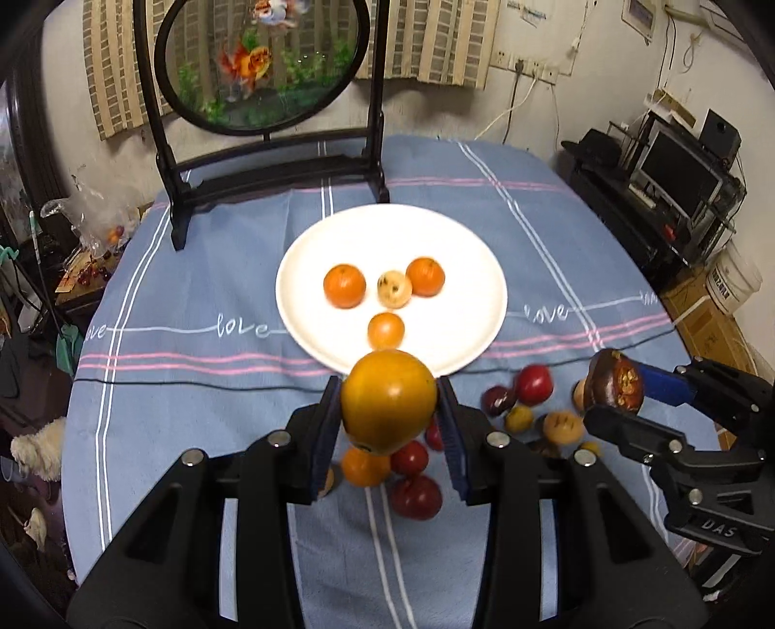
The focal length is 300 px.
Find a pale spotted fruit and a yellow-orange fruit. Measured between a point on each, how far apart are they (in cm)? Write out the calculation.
Pale spotted fruit: pixel (395, 289), depth ≈ 30.5 cm
Yellow-orange fruit: pixel (388, 399), depth ≈ 9.9 cm
Difference across the image ≈ 5.0 cm
Depth difference = 30.5 - 9.9 = 20.6 cm
Distance = √(difference across the image² + depth difference²) = √(5.0² + 20.6²) = 21.2 cm
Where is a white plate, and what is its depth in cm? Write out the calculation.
Position in the image: (465, 271)
Opposite edges: (275, 286), (507, 293)
Apparent span = √((507 - 275)² + (293 - 286)²) = 232 px
True span ≈ 25.2 cm
Depth = focal length · true span / apparent span = 300 · 25.2 / 232 = 32.6 cm
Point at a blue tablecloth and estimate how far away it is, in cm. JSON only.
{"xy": [193, 397], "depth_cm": 24.3}
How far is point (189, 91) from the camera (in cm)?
25.8
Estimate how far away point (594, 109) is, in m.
0.904
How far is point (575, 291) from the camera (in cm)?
35.9
